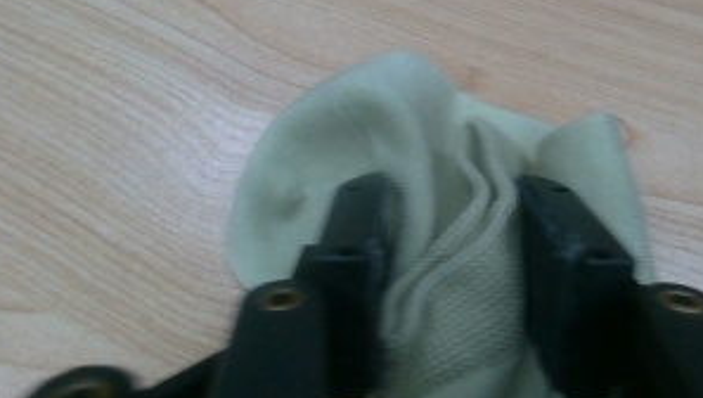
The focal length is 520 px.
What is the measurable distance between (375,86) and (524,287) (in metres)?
0.047

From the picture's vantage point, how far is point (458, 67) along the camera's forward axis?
13.8 cm

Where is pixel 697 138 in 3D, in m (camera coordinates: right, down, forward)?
(0.091, -0.016, 0.126)

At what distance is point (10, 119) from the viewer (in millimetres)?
134

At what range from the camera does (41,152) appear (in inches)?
5.11

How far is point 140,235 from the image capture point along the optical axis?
0.119m

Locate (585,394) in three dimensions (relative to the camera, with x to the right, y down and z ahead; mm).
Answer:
(35, 29, 73)

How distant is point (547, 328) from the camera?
7.6cm

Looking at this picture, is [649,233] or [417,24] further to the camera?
[417,24]

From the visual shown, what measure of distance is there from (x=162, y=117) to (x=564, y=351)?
108 mm

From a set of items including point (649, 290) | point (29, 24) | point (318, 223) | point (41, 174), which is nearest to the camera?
point (649, 290)

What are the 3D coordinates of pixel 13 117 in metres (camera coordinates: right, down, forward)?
(-0.083, -0.020, 0.135)

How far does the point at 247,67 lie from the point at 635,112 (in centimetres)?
10.4

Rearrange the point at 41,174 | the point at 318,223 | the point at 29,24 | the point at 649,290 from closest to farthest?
the point at 649,290 → the point at 318,223 → the point at 41,174 → the point at 29,24

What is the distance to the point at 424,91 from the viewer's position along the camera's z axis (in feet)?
0.348

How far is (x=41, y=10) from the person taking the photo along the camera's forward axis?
0.493ft

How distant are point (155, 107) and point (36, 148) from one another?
0.028m

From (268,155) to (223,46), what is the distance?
5.5 cm

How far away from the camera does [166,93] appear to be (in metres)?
0.136

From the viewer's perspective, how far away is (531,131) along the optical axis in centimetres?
11.0

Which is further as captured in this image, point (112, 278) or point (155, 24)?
point (155, 24)

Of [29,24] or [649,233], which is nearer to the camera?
[649,233]
